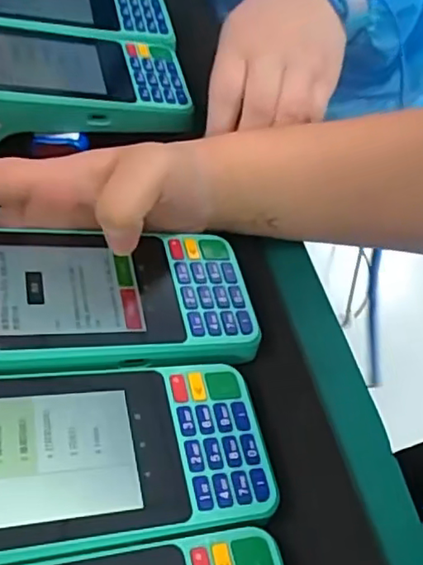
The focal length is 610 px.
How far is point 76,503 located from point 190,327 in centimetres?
9.6

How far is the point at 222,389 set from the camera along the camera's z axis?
27.4 centimetres

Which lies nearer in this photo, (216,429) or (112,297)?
(216,429)

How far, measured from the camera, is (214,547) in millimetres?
228

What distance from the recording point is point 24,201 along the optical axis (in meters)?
0.290

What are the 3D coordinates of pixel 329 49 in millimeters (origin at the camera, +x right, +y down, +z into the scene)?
(74, -146, 392)

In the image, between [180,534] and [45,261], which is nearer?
[180,534]

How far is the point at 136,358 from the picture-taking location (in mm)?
270

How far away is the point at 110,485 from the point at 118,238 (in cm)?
10.9

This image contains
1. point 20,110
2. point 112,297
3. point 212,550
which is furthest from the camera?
point 20,110

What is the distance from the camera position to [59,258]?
293 mm

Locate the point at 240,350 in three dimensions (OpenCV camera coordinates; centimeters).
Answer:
(1.4, 3.3, 29.2)

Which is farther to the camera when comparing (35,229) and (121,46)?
(121,46)

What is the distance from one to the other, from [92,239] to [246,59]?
148 mm

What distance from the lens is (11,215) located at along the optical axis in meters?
0.296

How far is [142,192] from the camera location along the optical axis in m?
0.276

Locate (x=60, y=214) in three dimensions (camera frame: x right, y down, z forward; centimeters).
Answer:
(-7.3, -3.2, 29.9)

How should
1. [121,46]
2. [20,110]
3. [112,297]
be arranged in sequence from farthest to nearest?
[121,46]
[20,110]
[112,297]

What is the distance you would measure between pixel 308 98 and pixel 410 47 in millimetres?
111

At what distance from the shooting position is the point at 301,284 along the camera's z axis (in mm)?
349

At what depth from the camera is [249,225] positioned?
0.344 metres

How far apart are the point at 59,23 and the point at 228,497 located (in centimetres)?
33.7

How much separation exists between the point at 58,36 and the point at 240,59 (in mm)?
133
